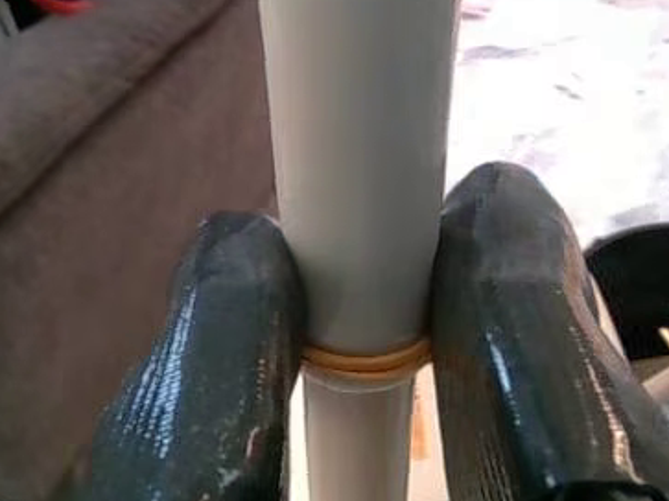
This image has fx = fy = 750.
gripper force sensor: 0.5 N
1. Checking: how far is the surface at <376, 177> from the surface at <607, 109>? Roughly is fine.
150 centimeters
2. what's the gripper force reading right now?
0.5 N
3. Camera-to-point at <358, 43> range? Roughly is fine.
7 centimeters
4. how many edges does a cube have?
12 edges
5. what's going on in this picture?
two dark, shiny gripper fingers are on either side of an upright pale tube with an orange-brown ring around it, beside a brown fabric-like surface.
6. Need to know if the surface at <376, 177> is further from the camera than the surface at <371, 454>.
no
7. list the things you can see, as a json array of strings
["pale grey tube", "two dark gripper fingers", "orange-brown ring", "brown fabric-like surface", "black rounded object", "small red object"]
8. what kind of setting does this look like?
it looks like an indoor spot next to a brown, fabric-like piece of furniture, with a bright, pale patterned area off to the right.
